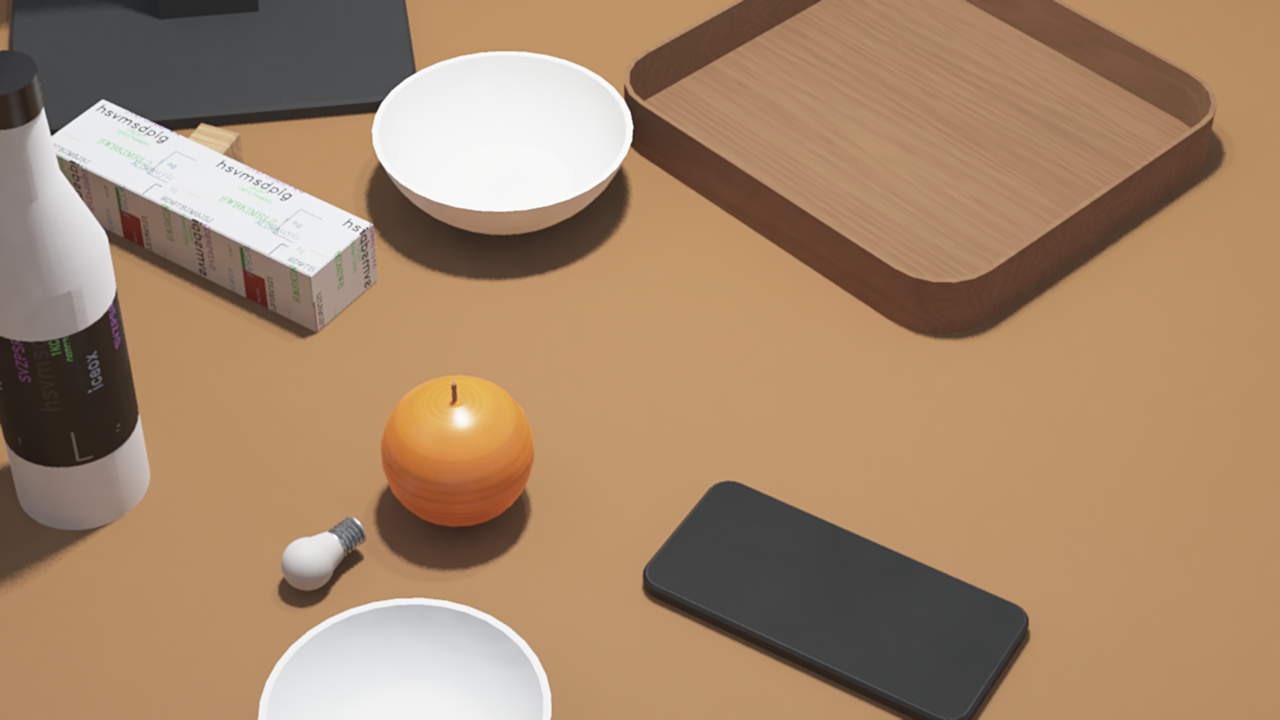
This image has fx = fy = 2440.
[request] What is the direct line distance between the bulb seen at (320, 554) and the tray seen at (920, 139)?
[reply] 16.9 inches
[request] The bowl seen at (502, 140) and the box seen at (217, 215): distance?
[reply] 6.8 inches
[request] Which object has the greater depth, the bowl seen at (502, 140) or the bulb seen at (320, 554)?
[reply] The bowl
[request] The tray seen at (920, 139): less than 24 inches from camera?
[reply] No
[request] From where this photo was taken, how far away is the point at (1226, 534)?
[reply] 43.4 inches
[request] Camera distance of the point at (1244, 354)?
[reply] 46.8 inches
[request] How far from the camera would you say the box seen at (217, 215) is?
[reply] 47.3 inches
